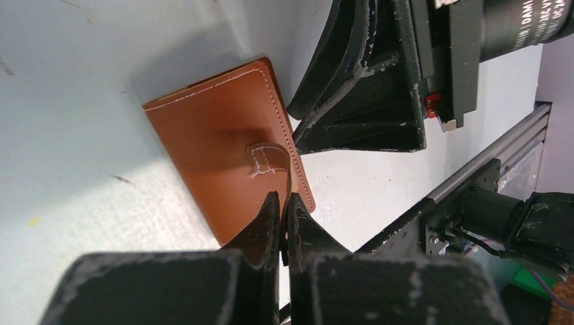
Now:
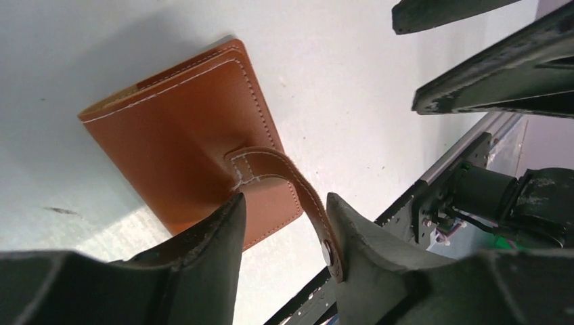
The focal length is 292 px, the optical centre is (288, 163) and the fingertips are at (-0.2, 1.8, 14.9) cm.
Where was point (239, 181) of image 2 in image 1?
[257, 170]
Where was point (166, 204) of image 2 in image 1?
[198, 184]
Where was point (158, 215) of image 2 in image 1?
[192, 194]
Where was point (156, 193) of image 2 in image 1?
[191, 173]
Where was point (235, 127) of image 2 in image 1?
[256, 124]
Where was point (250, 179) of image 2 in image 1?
[267, 170]
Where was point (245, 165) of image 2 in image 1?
[262, 157]
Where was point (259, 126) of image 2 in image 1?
[276, 126]
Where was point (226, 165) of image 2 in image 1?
[246, 155]
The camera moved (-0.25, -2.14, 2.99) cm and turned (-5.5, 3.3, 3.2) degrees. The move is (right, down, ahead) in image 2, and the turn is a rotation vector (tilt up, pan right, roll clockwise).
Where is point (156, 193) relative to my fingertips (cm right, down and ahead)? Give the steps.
Same point in image 1: (191, 173)
Lens distortion: small
With the camera's turn undone = (191, 173) rotated by (5.5, -3.3, -3.2) degrees = (172, 151)
Disparity in y = 151 − 193 = -42 px
Pixels from centre = 151 − 163 = -12 px
Depth = (focal length × move down − pixels from centre × move ahead) ÷ disparity = (292 × (-2.14) − (-12) × 2.99) ÷ (-42) = (-624.88 − (-35.88)) ÷ (-42) = -589 ÷ (-42) = 14.0 cm
Right of the camera = (x − centre x) × depth ÷ focal length = (156 − 288) × 14.0 ÷ 292 = -6.3 cm
Down from the camera = (y − centre y) × depth ÷ focal length = (193 − 163) × 14.0 ÷ 292 = 1.4 cm
From the fingertips = (right, down, depth) − fingertips = (-6.3, 1.4, 14.0) − (-0.2, 1.8, 14.9) = (-6.1, -0.4, -0.9) cm
Between the fingers? no
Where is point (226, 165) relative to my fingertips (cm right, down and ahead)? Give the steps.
Same point in image 1: (246, 155)
Lens distortion: small
With the camera's turn undone = (246, 155) rotated by (5.5, -3.3, -3.2) degrees = (227, 129)
Disparity in y = 129 − 165 = -36 px
Pixels from centre = 129 − 163 = -34 px
Depth = (focal length × move down − pixels from centre × move ahead) ÷ disparity = (292 × (-2.14) − (-34) × 2.99) ÷ (-36) = (-624.88 − (-101.66)) ÷ (-36) = -523.22 ÷ (-36) = 14.5 cm
Right of the camera = (x − centre x) × depth ÷ focal length = (226 − 288) × 14.5 ÷ 292 = -3.1 cm
Down from the camera = (y − centre y) × depth ÷ focal length = (165 − 163) × 14.5 ÷ 292 = 0.1 cm
From the fingertips = (right, down, depth) − fingertips = (-3.1, 0.1, 14.5) − (-0.2, 1.8, 14.9) = (-2.9, -1.7, -0.4) cm
Between the fingers? maybe
